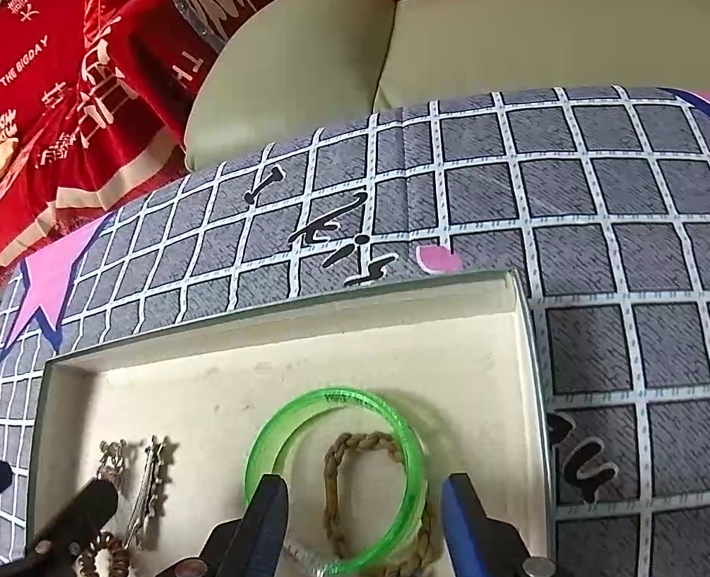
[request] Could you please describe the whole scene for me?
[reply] A shallow, cream-lined box holds a green ring, a braided brown loop and a few small metallic items, with dark gripper fingers reaching in from the bottom of the view. The box rests on a grey surface with a white grid pattern, pink shapes and black lettering. Behind it are a pale green padded seat and a red fabric with white lettering.
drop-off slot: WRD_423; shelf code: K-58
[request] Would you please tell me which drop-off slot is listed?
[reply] The drop-off slot listed is WRD_423.
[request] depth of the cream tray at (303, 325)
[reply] 19.2 centimetres
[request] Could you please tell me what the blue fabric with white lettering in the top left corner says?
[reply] That fabric is red, not blue; part of it reads "THE BIGDAY".
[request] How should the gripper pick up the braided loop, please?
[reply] Gently pinch one braided side.
